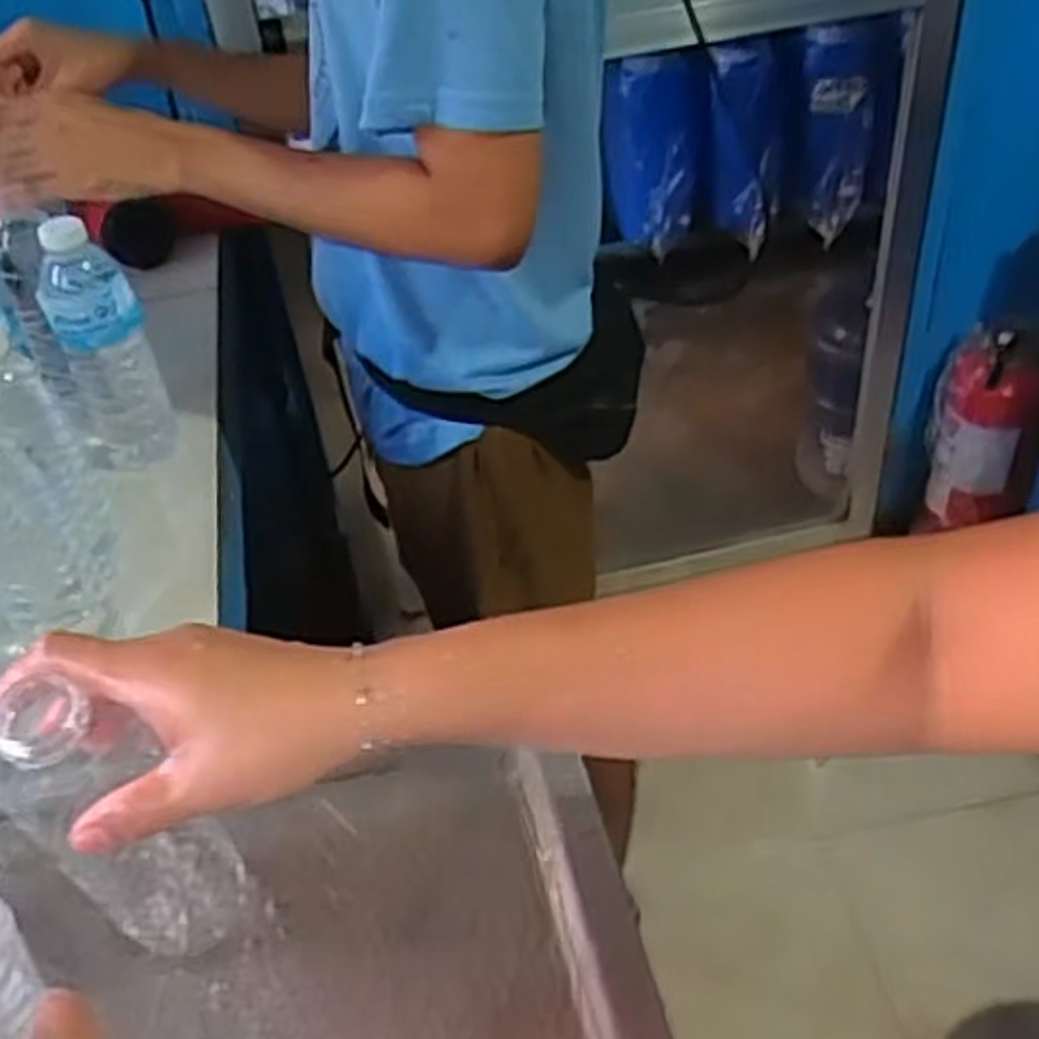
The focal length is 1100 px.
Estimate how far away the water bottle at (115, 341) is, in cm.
85.5
